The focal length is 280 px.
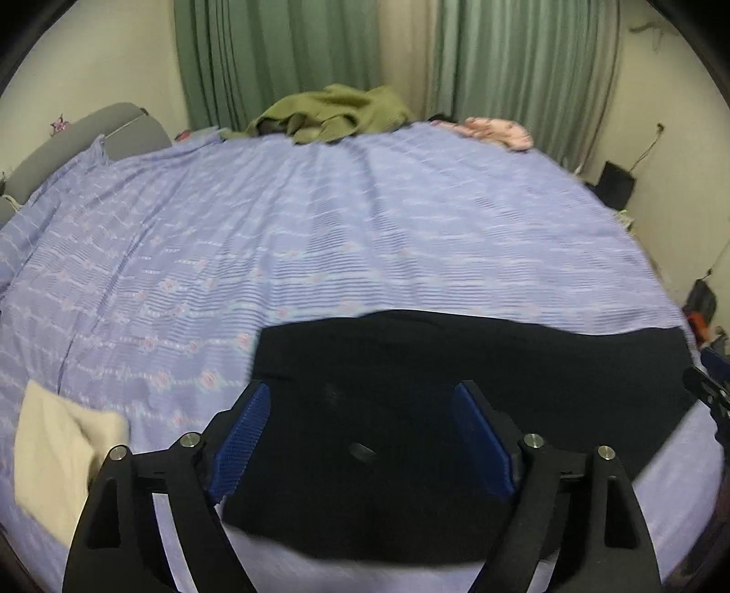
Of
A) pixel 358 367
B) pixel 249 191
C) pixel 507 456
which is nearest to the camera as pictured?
pixel 507 456

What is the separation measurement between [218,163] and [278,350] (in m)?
0.732

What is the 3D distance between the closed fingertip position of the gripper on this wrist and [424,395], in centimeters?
16.0

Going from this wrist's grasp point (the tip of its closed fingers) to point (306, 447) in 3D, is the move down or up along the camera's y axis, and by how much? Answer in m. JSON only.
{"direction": "down", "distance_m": 0.096}

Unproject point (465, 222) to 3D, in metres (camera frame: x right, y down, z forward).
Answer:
(0.184, -0.157, 0.463)

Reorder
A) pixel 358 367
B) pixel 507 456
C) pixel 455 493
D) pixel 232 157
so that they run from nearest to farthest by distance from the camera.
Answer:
pixel 507 456 → pixel 455 493 → pixel 358 367 → pixel 232 157

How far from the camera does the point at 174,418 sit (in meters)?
0.254

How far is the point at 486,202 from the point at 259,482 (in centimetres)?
60.6

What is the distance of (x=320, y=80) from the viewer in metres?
1.352

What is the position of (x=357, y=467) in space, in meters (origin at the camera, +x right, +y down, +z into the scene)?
(-0.005, 0.145, 0.230)

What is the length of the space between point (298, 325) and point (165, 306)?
0.221 meters

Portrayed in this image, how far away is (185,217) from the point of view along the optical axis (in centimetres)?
49.3

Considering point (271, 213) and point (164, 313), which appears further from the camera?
point (271, 213)

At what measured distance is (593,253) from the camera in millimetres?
455

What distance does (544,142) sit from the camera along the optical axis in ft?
4.994

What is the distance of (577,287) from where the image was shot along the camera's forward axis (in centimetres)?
38.2

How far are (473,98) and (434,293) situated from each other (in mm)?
1809

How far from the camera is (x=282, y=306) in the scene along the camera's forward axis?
0.343 m

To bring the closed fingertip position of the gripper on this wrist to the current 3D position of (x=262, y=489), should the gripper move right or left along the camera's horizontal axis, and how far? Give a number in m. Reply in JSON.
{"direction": "left", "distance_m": 0.093}

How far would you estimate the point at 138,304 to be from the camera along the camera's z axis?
34.5 cm

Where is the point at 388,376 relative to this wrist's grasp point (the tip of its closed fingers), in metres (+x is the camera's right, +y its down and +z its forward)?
(0.027, 0.033, 0.152)

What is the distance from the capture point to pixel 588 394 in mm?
261

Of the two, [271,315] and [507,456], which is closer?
[507,456]

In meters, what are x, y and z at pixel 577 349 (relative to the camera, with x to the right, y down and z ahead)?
(0.299, 0.055, 0.304)

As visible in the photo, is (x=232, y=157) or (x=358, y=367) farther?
(x=232, y=157)

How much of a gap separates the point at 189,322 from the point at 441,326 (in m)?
0.320

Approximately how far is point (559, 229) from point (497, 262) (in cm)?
26.1
